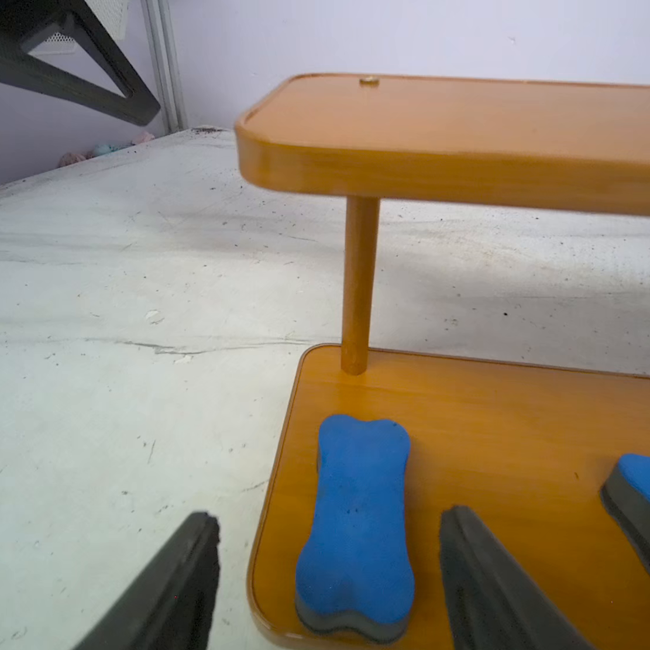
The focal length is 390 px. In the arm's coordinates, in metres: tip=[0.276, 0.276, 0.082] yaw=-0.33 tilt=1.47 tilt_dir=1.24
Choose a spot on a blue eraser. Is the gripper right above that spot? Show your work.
Blue eraser: at (354, 582)
Going straight down, the gripper lands at: (327, 620)
Offset right in the image ≈ 0.008 m
Offset up in the image ≈ 0.008 m
Image right, in the arm's axes = (cos(yaw), sin(yaw)) = (cos(-0.33), sin(-0.33)) = (0.946, -0.324)
Image up, in the arm's axes = (-sin(yaw), cos(yaw)) = (0.324, 0.946)
Move = offset right × image right + offset up × image up = 0.008 × (0.946, -0.324) + 0.008 × (0.324, 0.946) = (0.010, 0.005) m
New position = tip + move = (0.276, 0.276) + (0.010, 0.005) = (0.286, 0.281) m
Distance to move = √(0.010² + 0.005²) = 0.011 m
Lined up (within 0.02 m)? 0.011 < 0.02, so yes
